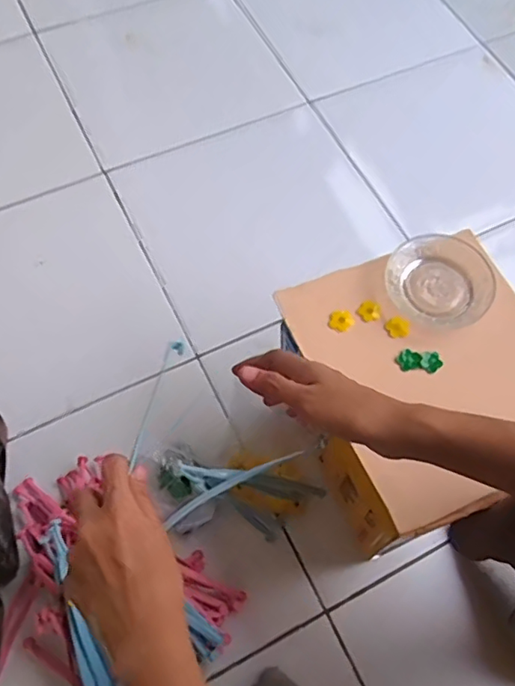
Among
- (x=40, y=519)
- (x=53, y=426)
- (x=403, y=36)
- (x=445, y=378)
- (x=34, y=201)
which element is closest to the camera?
(x=445, y=378)

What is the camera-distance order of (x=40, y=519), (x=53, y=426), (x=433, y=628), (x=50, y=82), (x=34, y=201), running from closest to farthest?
(x=433, y=628)
(x=40, y=519)
(x=53, y=426)
(x=34, y=201)
(x=50, y=82)

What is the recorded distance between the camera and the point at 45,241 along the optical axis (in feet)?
3.148

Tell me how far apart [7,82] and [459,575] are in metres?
1.063

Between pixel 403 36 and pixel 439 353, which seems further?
pixel 403 36

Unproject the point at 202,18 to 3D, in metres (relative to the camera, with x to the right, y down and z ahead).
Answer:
(-0.096, -0.602, 1.106)

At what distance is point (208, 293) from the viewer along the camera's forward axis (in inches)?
44.50

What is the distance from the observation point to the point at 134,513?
367 millimetres

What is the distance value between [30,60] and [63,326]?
485mm

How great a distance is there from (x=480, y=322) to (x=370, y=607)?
37.8 centimetres

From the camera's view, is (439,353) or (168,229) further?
(168,229)

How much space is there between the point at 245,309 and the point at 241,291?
3.7 centimetres

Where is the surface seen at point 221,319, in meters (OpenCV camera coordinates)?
(-0.068, -0.044, 1.143)

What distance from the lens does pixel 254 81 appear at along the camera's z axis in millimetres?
1136

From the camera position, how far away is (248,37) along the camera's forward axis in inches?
42.99

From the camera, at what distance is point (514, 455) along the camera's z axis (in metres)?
0.318

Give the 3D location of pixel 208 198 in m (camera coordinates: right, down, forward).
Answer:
(-0.083, -0.257, 1.044)

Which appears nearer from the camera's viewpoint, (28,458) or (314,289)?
(314,289)

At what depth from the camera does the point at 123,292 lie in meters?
0.989

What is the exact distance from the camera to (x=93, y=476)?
74.5cm

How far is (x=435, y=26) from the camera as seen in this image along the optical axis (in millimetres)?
1254

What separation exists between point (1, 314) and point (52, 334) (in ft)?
0.259

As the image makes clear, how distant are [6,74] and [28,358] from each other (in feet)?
1.624
